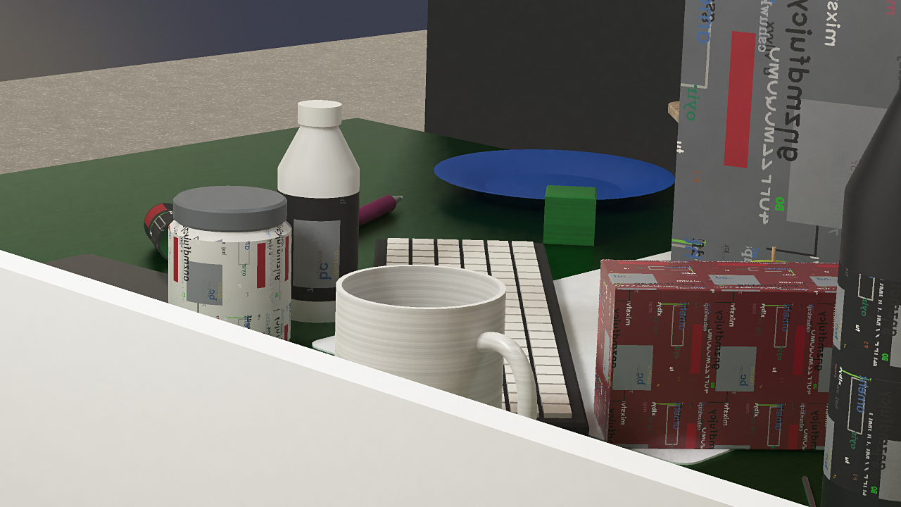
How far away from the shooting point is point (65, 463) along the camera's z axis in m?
1.05

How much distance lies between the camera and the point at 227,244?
1.36 m

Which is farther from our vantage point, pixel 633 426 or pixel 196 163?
pixel 196 163

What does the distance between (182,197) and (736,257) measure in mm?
366

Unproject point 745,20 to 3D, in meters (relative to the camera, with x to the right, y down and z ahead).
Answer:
(0.191, -0.150, 1.390)

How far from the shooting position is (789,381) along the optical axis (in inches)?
48.41

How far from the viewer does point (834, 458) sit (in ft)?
3.52

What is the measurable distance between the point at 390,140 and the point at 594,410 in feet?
2.78

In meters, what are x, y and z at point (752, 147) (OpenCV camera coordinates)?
(0.197, -0.069, 1.405)

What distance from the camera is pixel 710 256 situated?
143.5 cm

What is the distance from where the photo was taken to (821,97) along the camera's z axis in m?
1.38

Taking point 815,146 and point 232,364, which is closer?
point 232,364

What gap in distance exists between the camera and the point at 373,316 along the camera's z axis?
43.75 inches

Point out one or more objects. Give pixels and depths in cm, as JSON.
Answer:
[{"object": "bottle", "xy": [319, 210], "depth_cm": 145.3}, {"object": "jar", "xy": [232, 257], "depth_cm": 136.0}]

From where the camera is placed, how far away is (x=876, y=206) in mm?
1029

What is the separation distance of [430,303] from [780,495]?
21.8cm

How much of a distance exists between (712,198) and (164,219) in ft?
1.43

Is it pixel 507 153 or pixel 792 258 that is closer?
pixel 792 258
